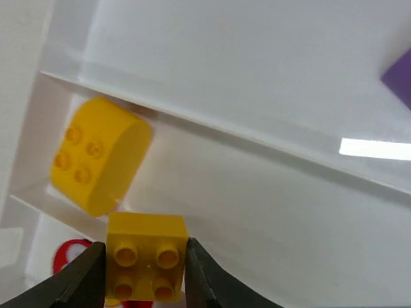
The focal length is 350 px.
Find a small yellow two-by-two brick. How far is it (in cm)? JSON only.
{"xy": [145, 256], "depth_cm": 13.6}
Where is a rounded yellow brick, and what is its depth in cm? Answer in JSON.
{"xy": [98, 153], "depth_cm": 17.9}
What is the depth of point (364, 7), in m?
0.159
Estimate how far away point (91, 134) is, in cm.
18.3
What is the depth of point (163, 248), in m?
0.132
